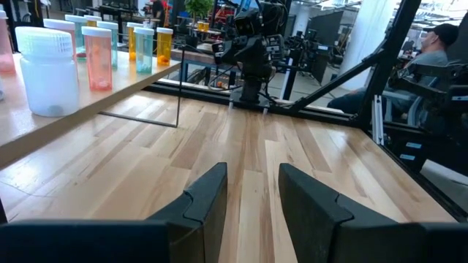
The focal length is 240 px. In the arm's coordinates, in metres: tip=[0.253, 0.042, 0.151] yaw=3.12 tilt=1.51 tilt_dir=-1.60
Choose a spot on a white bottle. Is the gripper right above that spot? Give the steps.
White bottle: at (44, 43)
Spot straight below the gripper: below the picture
Gap right in the picture ≈ -0.149 m
Gap up in the picture ≈ 0.080 m
Picture right, in the arm's axes = (cos(yaw), sin(yaw)) = (cos(3.12), sin(3.12)) = (-1.000, 0.022)
Picture up, in the arm's axes = (-sin(yaw), cos(yaw)) = (-0.022, -1.000)
Move = gap right · picture right + gap up · picture up = -0.149 · (-1.000, 0.022) + 0.080 · (-0.022, -1.000) = (0.147, -0.083) m
New position = tip + move = (0.253, 0.042) + (0.147, -0.083) = (0.400, -0.041) m
Distance to move = √(0.147² + (-0.083)²) = 0.169 m
Lined up (within 0.02 m)? 0.169 ≥ 0.02, so no
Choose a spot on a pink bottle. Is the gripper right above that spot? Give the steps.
Pink bottle: at (96, 35)
Spot straight below the gripper: below the picture
Gap right in the picture ≈ -0.153 m
Gap up in the picture ≈ 0.154 m
Picture right, in the arm's axes = (cos(yaw), sin(yaw)) = (cos(3.12), sin(3.12)) = (-1.000, 0.022)
Picture up, in the arm's axes = (-sin(yaw), cos(yaw)) = (-0.022, -1.000)
Move = gap right · picture right + gap up · picture up = -0.153 · (-1.000, 0.022) + 0.154 · (-0.022, -1.000) = (0.150, -0.157) m
New position = tip + move = (0.253, 0.042) + (0.150, -0.157) = (0.403, -0.115) m
Distance to move = √(0.150² + (-0.157)²) = 0.217 m
Lined up (within 0.02 m)? 0.217 ≥ 0.02, so no
